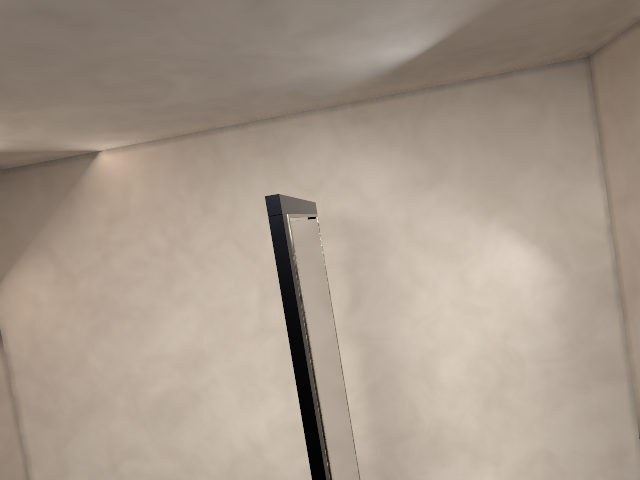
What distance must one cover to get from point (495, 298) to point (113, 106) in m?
2.69

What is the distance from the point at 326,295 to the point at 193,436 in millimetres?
1903

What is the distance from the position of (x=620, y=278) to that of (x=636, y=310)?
23.1 cm

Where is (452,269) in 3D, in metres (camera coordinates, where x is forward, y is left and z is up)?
(3.038, -0.930, -0.207)

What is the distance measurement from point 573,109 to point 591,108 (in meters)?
0.11

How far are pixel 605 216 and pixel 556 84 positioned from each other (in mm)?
944

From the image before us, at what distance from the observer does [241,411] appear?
326.8cm

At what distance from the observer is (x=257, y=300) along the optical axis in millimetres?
3203

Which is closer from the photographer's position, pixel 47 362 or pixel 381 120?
pixel 381 120

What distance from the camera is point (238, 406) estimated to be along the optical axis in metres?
3.27

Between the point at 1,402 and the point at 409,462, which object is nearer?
the point at 409,462

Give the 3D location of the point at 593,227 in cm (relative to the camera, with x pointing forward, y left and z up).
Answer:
(292.2, -184.6, 8.4)

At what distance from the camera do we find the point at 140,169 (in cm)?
324.1

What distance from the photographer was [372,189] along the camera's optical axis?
3065 millimetres

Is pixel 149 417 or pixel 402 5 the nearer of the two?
pixel 402 5

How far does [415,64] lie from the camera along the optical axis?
2.46 metres

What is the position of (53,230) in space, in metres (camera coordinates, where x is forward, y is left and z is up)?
(3.346, 2.059, 0.073)

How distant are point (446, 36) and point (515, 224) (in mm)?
1432

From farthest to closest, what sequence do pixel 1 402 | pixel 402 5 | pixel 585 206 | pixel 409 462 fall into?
pixel 1 402
pixel 409 462
pixel 585 206
pixel 402 5

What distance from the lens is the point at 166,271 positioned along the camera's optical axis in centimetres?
326.6

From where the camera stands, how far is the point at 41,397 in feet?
11.29

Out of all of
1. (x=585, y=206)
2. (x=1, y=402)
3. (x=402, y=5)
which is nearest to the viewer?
(x=402, y=5)

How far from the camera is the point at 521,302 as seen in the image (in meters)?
3.00
